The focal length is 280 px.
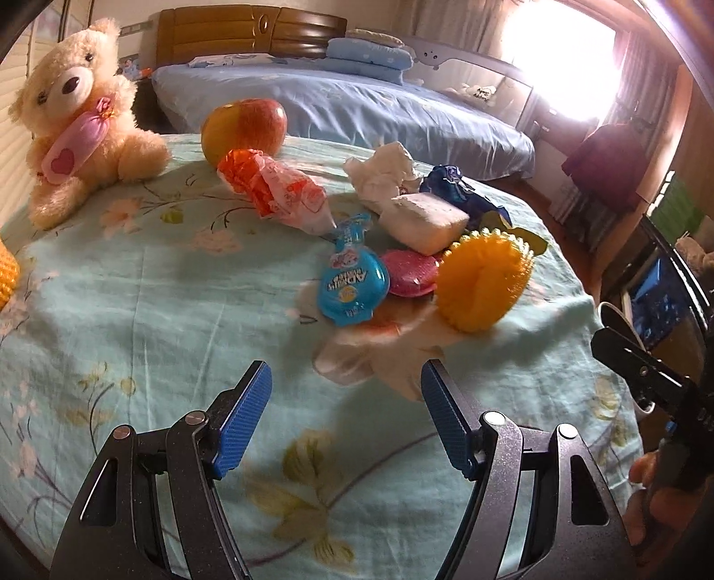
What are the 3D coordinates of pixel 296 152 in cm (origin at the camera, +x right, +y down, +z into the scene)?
(-5.8, -17.4, 30.6)

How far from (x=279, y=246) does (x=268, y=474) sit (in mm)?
151

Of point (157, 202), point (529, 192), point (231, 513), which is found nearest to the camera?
point (231, 513)

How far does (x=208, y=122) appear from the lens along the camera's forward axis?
0.708 ft

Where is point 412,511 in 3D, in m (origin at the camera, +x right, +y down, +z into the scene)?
(0.032, 0.104, 0.098)

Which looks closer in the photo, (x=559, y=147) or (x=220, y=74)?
(x=220, y=74)

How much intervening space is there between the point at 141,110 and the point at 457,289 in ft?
6.912

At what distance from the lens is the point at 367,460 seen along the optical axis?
11.4cm

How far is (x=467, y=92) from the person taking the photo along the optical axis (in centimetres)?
145.3

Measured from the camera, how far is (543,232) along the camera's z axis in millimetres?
323

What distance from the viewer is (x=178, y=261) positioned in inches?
6.67

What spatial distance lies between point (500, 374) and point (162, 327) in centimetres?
21.3

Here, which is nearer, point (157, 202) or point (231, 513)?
point (231, 513)

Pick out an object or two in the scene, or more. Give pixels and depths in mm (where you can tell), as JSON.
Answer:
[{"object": "red-yellow apple", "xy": [243, 127], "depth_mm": 214}, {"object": "pale teal cloth", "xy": [147, 303], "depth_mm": 142}, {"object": "cream teddy bear", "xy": [80, 116]}, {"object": "orange foam net", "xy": [484, 286]}, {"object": "blue packet", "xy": [353, 286], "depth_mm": 157}]

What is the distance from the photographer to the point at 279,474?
0.334ft

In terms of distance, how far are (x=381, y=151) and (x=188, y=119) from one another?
0.676m

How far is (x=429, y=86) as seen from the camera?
5.556ft

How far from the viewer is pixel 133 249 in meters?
0.167
